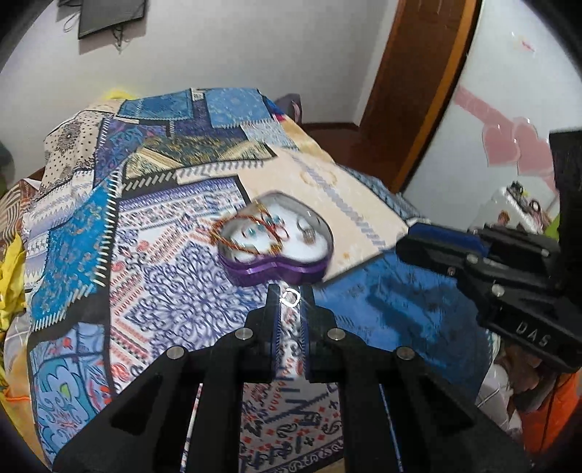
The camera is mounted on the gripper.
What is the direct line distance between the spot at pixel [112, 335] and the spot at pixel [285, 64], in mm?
Straight line: 1731 mm.
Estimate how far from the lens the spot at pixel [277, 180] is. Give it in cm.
30 cm from the camera.
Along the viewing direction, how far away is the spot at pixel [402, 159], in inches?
Around 67 in.
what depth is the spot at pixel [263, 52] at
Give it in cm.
I'd estimate 111 cm.
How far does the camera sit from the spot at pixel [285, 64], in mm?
Roughly 1263 mm.
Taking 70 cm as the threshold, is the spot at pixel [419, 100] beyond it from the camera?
yes
